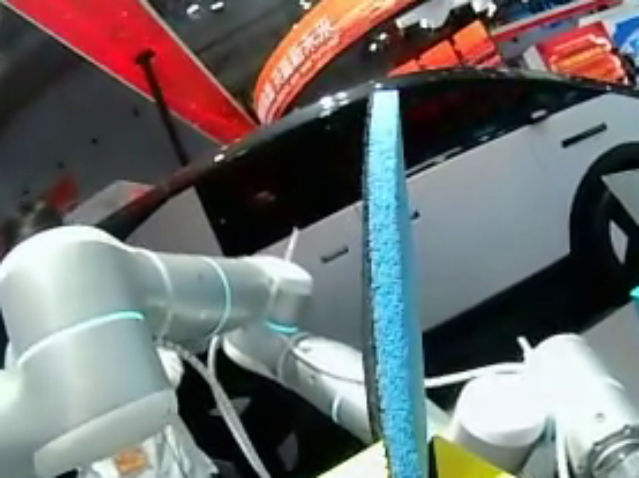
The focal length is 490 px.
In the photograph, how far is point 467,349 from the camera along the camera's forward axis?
2.714 meters

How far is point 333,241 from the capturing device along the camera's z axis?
267.6 cm

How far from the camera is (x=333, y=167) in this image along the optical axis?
9.317 feet

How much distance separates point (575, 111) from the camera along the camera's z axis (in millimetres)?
2554

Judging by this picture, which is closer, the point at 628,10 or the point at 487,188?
the point at 487,188

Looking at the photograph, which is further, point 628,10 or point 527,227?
point 628,10

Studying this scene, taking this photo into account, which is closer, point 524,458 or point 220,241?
point 524,458

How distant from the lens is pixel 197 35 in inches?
274.82

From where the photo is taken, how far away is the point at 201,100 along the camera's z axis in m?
6.789

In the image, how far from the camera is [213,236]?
2.810m

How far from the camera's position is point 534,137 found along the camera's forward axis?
8.489 feet

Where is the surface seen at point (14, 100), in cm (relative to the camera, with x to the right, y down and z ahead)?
(-468.3, -207.7, 615.4)

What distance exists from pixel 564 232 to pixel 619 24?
5.294m

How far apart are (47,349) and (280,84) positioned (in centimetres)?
684.0

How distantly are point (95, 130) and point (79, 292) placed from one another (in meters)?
7.053

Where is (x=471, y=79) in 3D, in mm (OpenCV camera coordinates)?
(865, -953, 2684)

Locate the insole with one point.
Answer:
(400,382)

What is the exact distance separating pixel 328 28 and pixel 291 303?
6.494m
